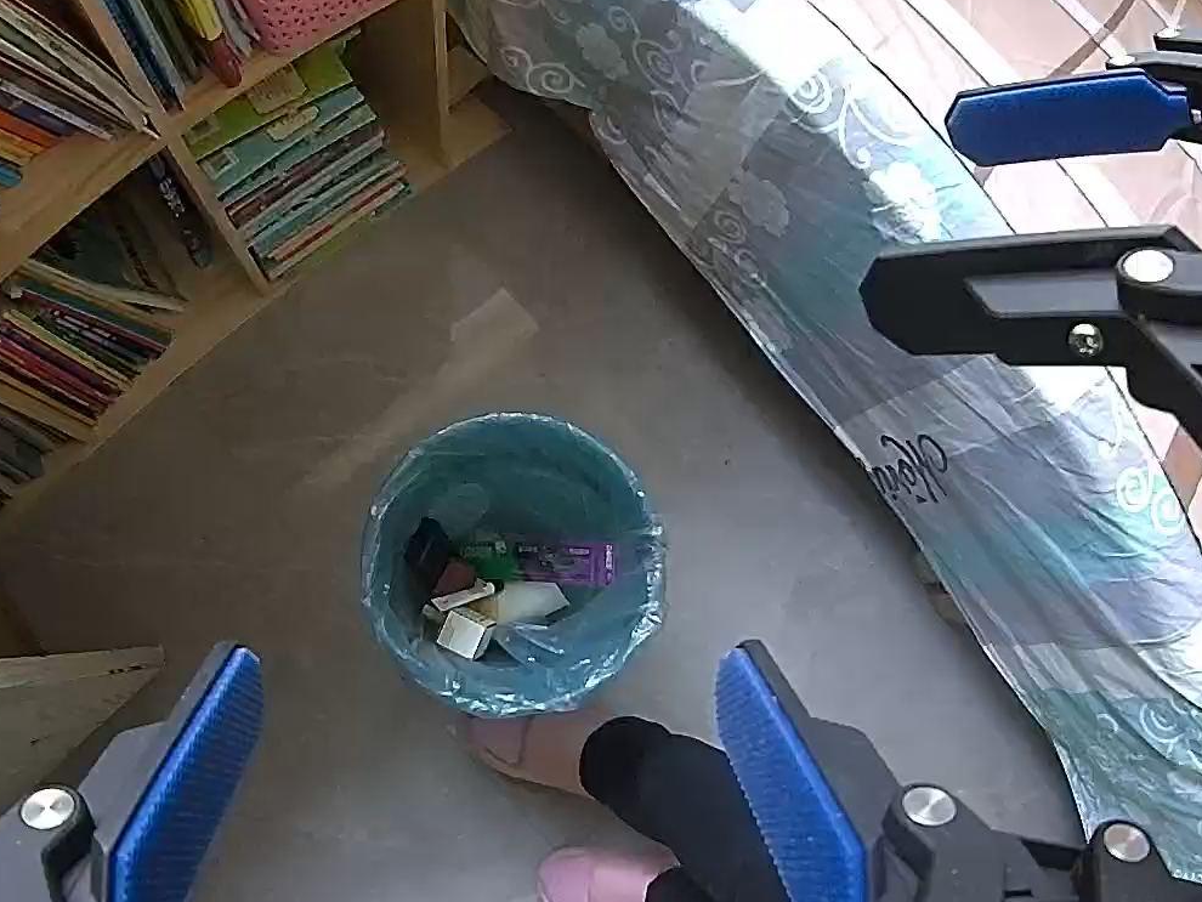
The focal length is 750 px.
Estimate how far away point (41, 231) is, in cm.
53.4
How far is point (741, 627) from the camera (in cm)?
86.2
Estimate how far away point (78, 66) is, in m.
0.41
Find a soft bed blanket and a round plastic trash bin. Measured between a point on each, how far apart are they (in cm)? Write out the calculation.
Soft bed blanket: at (731, 119), depth ≈ 57.9 cm
Round plastic trash bin: at (616, 623), depth ≈ 63.5 cm
Offset in the image plane ≈ 45.0 cm
Depth offset = 63.5 - 57.9 = 5.6 cm
Total distance = √(offset in the image plane² + depth offset²) = √(45.0² + 5.6²) = 45.3 cm
